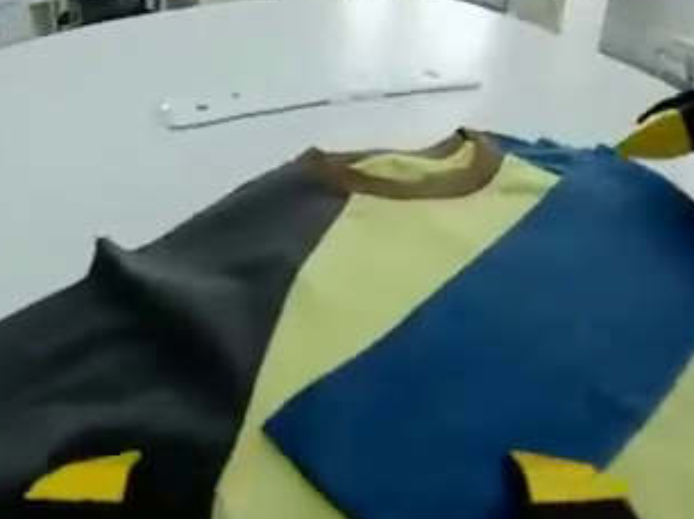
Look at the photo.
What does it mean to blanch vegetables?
Boil briefly, then cool in ice water.

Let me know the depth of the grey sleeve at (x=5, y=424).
12.3 cm, roughly.

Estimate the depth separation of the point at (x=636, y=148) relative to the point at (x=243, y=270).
Something like 8.4 cm.

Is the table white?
Yes, the table is white.

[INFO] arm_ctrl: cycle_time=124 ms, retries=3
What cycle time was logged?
The logged cycle time was 124 ms.

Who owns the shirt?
Can't tell from the photo.

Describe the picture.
A multicoloured top with one sleeve folded across its front lies on a white table, with black and yellow gripper parts at the edges of the view.

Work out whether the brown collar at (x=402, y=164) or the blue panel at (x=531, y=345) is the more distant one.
The brown collar lies farther out.

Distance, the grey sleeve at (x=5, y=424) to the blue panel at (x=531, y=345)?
Approximately 19.4 cm.

